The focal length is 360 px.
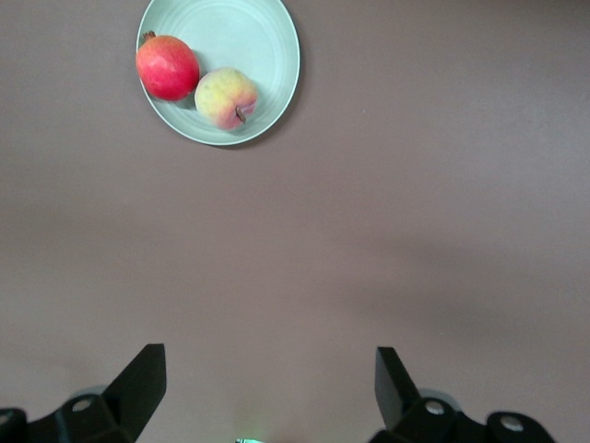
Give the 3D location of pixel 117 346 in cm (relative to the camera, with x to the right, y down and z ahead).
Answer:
(-31.7, 21.8, 62.4)

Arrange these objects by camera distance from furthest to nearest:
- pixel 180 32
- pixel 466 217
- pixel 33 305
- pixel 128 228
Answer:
1. pixel 33 305
2. pixel 128 228
3. pixel 466 217
4. pixel 180 32

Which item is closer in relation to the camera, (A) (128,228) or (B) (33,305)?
(A) (128,228)

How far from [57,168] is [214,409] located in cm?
48.8

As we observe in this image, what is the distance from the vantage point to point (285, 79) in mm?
501

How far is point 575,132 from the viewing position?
1.652 feet

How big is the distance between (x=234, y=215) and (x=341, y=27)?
311 mm

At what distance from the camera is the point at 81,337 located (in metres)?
0.62

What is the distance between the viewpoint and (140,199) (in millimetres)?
561

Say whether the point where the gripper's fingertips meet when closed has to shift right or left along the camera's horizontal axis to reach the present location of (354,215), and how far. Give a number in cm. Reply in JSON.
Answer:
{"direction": "right", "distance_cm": 9.8}

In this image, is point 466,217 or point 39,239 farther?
point 39,239

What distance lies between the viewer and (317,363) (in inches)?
23.94

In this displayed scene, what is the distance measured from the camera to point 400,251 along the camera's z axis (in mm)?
555

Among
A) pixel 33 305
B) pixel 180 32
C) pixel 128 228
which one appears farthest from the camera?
pixel 33 305

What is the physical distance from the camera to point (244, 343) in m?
0.61

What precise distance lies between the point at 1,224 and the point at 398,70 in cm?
67.3

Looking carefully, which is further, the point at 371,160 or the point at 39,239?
the point at 39,239

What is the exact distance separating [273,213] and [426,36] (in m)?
0.33

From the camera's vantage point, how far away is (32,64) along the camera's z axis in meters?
0.52

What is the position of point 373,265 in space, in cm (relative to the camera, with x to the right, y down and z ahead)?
(12.0, 6.7, 56.3)

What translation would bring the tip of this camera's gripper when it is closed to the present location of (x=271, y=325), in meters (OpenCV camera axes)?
(-0.032, 0.111, 0.433)

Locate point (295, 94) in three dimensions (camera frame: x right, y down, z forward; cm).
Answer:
(-0.3, -18.5, 51.3)

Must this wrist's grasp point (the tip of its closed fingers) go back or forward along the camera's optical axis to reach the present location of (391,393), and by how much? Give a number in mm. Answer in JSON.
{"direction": "back", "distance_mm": 43}

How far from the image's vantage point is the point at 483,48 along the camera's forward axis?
0.49 meters

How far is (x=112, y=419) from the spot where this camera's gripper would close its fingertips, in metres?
0.07

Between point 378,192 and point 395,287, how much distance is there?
15.6 centimetres

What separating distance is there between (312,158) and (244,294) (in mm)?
246
